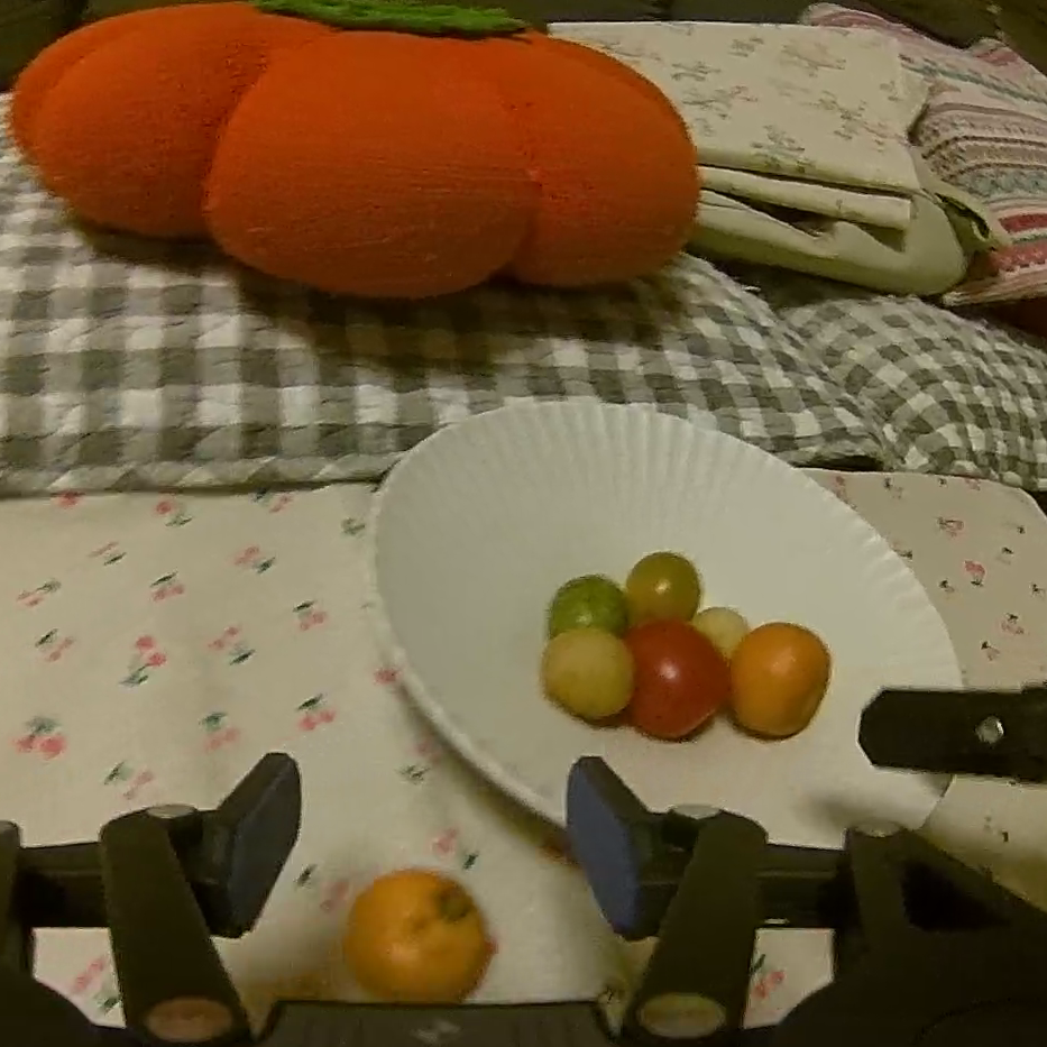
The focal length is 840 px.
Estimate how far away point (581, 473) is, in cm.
32.4
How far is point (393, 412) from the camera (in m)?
0.328
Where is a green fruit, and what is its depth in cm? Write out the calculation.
Position in the image: (591, 599)
Edge pixels: (550, 606), (626, 604)
Size in pixels = √((626 - 550)² + (606 - 604)²) = 76 px
Actual size ≈ 2.5 cm
Distance = focal length × actual size / size in pixels = 840 × 2.5 / 76 = 27.6 cm
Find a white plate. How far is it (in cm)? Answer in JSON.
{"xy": [511, 504], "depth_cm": 30.3}
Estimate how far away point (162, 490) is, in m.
0.303
